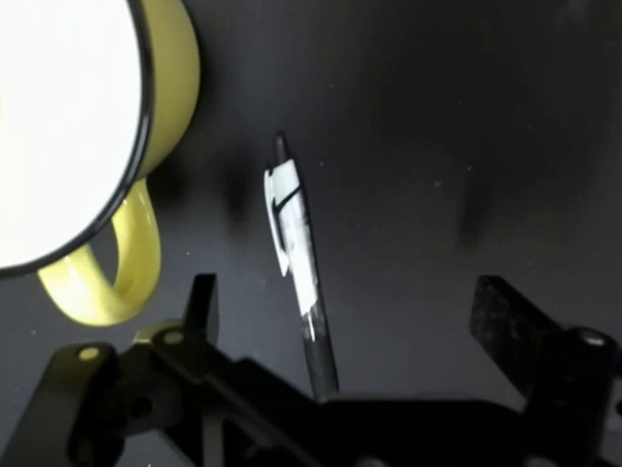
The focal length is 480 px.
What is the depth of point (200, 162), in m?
0.190
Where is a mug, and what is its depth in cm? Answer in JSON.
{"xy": [172, 83], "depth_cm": 13.7}
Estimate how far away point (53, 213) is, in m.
0.114
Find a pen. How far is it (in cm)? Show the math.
Position in the image: (302, 266)
Opposite edges: (280, 271), (316, 264)
Size in the image = sqrt((316 - 280)^2 + (271 - 264)^2) = 37 px
True size ≈ 1.6 cm
Distance from the camera = focal length * true size / size in the image = 480 * 1.6 / 37 = 20.8 cm
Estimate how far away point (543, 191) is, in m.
0.187
